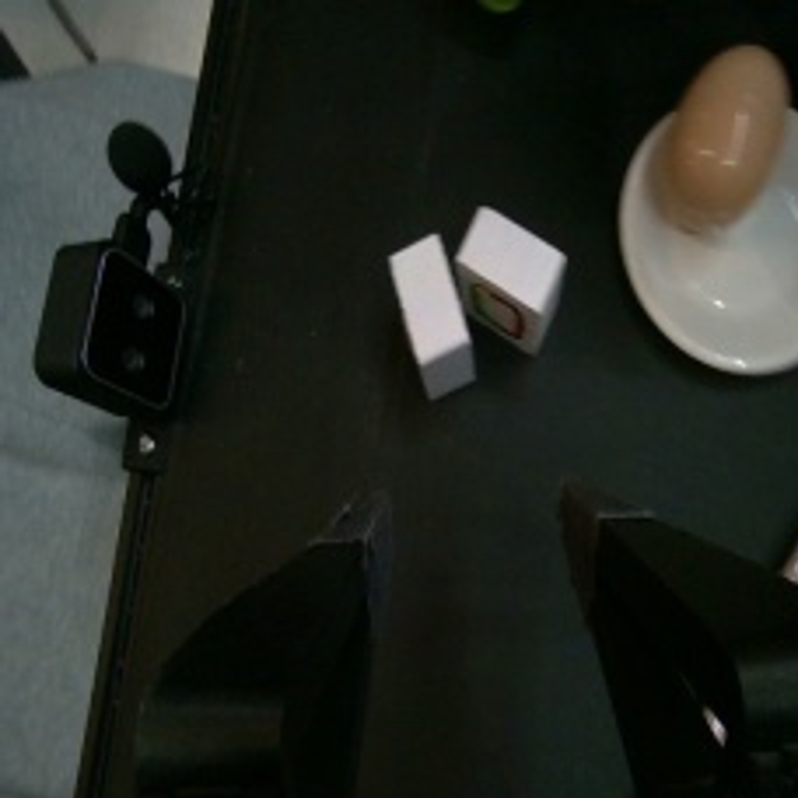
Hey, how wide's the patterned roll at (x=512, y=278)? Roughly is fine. 5 centimeters
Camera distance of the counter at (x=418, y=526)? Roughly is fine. 28 centimeters
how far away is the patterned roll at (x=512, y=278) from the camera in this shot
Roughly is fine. 27 centimeters
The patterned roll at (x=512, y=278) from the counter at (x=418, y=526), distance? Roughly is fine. 11 centimeters
